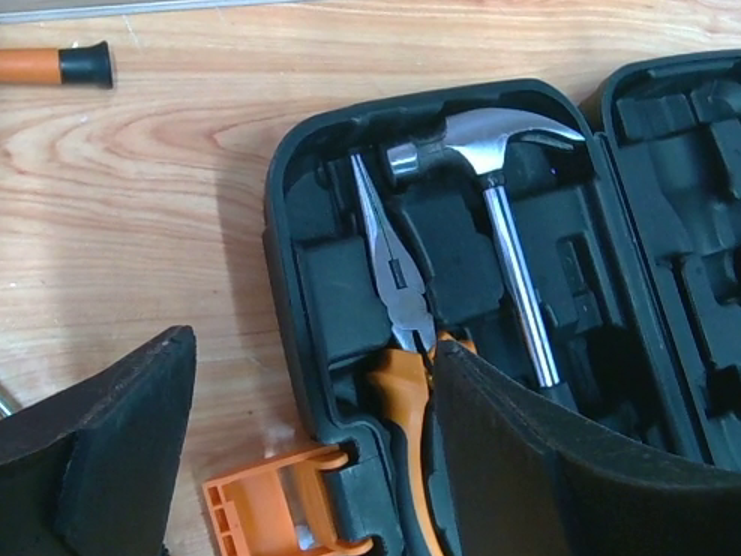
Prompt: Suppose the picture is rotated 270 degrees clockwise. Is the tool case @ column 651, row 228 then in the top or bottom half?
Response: Top.

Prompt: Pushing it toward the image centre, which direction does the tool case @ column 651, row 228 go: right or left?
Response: Left.

